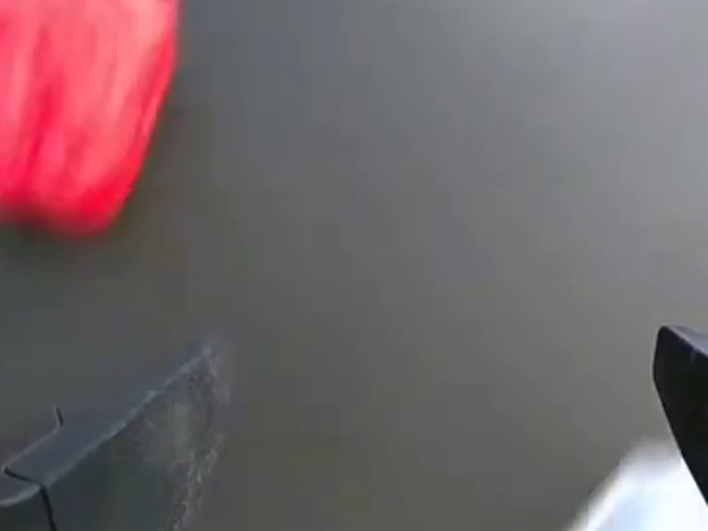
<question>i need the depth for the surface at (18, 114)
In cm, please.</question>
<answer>The surface at (18, 114) sits about 16.5 centimeters away.</answer>
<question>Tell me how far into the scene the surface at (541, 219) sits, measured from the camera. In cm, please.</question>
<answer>Depth: 26.0 centimeters.</answer>
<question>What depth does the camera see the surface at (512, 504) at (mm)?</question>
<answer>Estimated at 232 millimeters.</answer>
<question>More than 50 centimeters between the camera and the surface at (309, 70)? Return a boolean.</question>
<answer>False</answer>
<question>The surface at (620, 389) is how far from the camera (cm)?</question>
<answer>I'd say 25.4 centimeters.</answer>
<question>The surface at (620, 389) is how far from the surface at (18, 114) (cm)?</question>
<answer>I get 23.2 centimeters.</answer>
